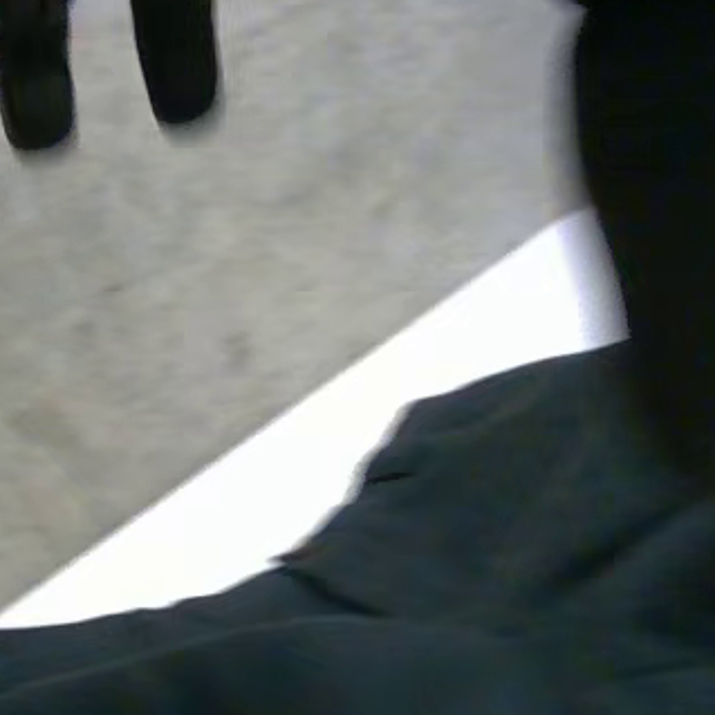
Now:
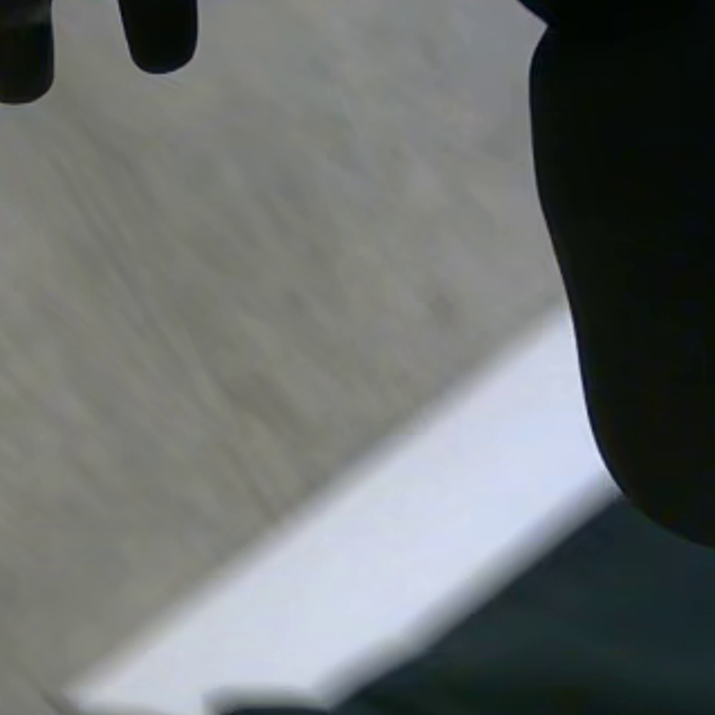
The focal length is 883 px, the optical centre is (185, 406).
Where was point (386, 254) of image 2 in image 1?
[182, 294]
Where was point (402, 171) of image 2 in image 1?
[199, 216]
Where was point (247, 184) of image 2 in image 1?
[41, 217]
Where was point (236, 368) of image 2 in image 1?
[23, 397]
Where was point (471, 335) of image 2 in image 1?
[267, 378]
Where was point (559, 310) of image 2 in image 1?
[354, 360]
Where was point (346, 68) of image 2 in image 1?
[144, 115]
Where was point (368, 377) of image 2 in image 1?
[161, 414]
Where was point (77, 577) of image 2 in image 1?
out of view
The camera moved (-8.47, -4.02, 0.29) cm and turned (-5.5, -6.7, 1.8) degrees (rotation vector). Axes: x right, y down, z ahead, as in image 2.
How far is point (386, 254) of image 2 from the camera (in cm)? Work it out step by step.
Match in image 1: (182, 294)
Lens distortion: small
Without the rotation = (182, 294) rotated by (5.5, 6.7, -1.8) degrees = (282, 204)
Parallax in x = 282 - 386 = -104 px
Pixels from centre = 282 - 185 = 97 px
Depth = (focal length × move right - pixels from centre × move ahead) / parallax = (883 × (-8.47) - 97 × 0.29) / (-104) = (-7479.01 - 28.13) / (-104) = -7507.14 / (-104) = 72.2 cm
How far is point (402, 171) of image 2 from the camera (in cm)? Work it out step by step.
Match in image 1: (199, 216)
Lens distortion: small
Without the rotation = (199, 216) rotated by (5.5, 6.7, -1.8) degrees = (297, 121)
Parallax in x = 297 - 402 = -105 px
Pixels from centre = 297 - 185 = 112 px
Depth = (focal length × move right - pixels from centre × move ahead) / parallax = (883 × (-8.47) - 112 × 0.29) / (-105) = (-7479.01 - 32.48) / (-105) = -7511.49 / (-105) = 71.5 cm
